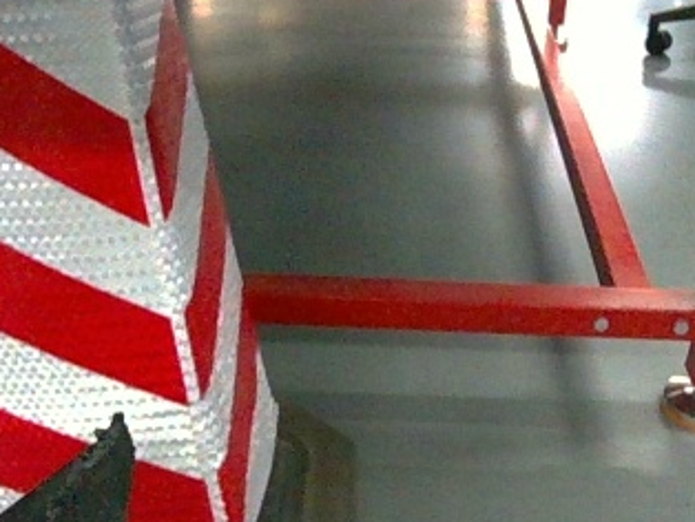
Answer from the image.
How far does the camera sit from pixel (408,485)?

86.5 centimetres

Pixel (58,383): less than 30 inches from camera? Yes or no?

Yes

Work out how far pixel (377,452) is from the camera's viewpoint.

90.5 centimetres

